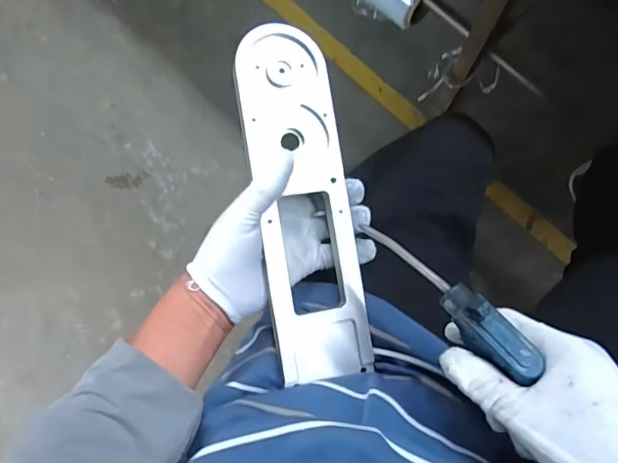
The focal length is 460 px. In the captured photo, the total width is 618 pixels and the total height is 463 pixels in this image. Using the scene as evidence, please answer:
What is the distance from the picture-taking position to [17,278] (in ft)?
3.466

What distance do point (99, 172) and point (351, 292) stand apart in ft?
2.700

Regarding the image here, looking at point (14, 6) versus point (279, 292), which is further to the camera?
point (14, 6)

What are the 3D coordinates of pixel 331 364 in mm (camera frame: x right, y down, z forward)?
(19, 112, 385)

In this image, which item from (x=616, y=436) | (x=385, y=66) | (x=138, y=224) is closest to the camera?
(x=616, y=436)

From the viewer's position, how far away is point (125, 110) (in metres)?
0.997

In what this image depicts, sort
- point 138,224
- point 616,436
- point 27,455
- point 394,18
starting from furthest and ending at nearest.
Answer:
point 138,224
point 394,18
point 27,455
point 616,436

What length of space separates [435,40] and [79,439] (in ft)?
2.742

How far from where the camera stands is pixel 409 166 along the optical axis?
0.540 m

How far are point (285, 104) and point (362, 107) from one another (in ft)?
1.999

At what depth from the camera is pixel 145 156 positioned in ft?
3.280

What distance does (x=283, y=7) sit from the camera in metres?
0.970

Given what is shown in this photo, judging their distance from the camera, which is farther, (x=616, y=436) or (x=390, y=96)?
(x=390, y=96)

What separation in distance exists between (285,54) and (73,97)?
814mm

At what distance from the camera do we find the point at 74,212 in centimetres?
103.6

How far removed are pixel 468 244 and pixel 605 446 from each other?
26.2 centimetres

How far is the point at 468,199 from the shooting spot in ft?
1.627

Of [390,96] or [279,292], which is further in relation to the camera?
[390,96]

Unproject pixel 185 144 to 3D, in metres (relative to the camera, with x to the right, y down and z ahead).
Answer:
(-0.275, -0.194, 1.021)

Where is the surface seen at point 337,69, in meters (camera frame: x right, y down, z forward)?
(0.059, -0.335, 0.948)

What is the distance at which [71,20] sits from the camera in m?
0.986

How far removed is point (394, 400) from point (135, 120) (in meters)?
0.875

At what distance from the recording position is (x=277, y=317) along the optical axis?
0.369 meters
